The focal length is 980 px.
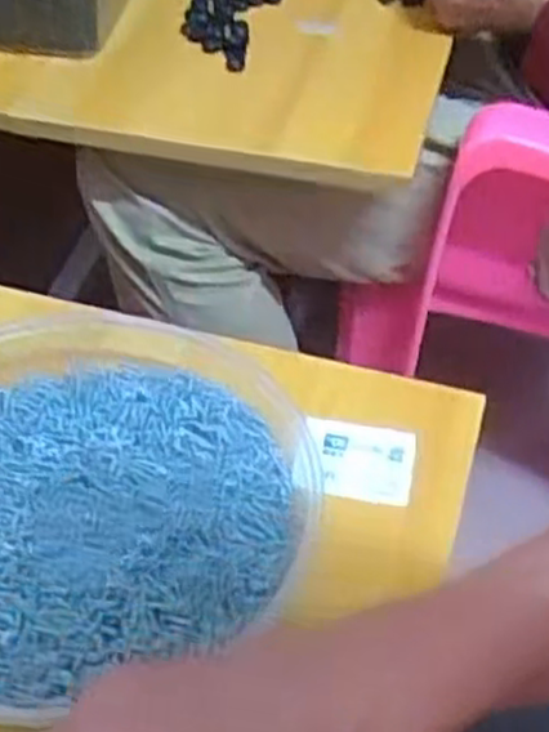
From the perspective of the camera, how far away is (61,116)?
73.2 cm

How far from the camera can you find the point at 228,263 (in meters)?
0.84

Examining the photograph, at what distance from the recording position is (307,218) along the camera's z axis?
31.32 inches

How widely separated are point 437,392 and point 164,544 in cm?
18.8

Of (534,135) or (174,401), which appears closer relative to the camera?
(174,401)

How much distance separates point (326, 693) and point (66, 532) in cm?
18.1

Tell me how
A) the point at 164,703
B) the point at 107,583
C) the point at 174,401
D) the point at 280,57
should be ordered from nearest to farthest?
the point at 164,703, the point at 107,583, the point at 174,401, the point at 280,57

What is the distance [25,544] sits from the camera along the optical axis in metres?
0.43

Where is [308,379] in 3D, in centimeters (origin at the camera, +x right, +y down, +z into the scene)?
(1.8, 0.8, 53.5)

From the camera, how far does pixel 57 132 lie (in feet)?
2.43

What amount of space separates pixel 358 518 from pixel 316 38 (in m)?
0.47

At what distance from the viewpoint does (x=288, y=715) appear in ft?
0.96

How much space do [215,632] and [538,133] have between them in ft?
1.57

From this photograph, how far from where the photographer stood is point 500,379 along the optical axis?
1225 mm

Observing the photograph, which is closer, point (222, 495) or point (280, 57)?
point (222, 495)

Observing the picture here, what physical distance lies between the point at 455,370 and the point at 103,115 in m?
0.62

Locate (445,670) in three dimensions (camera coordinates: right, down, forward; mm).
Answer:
(56, 99, 312)

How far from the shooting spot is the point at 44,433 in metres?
0.49

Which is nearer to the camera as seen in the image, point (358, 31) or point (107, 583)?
point (107, 583)

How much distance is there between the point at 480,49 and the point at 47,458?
552mm

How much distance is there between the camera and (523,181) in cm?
74.6

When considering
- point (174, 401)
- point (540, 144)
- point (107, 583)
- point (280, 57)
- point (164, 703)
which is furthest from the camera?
point (280, 57)

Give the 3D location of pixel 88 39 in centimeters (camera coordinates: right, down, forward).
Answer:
(-14.9, -25.7, 81.1)
